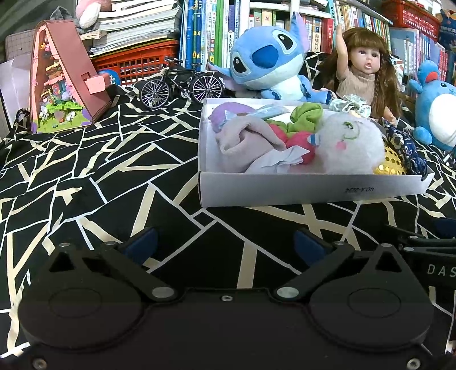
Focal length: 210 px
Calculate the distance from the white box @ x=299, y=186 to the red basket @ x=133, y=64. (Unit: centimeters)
Around 45.9 cm.
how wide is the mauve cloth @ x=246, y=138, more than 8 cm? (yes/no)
No.
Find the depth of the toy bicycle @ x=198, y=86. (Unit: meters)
Around 0.422 m.
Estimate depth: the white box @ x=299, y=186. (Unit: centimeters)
Around 17.3 cm.
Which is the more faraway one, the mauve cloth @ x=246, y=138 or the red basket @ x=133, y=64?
The red basket.
